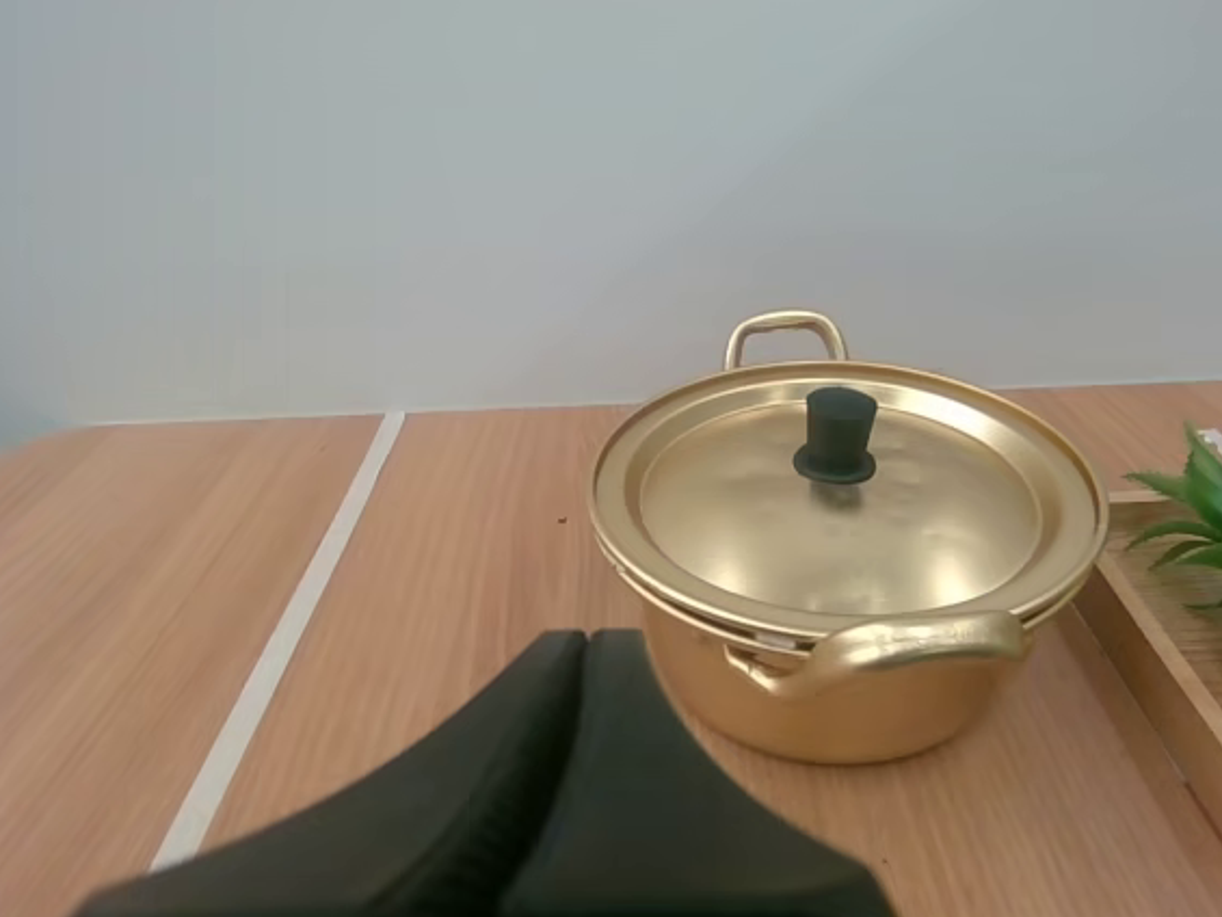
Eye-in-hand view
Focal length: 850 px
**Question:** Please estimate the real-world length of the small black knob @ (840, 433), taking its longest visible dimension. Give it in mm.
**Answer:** 32 millimeters

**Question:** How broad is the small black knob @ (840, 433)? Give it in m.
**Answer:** 0.021 meters

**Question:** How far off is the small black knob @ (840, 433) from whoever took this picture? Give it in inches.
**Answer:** 10.5 inches

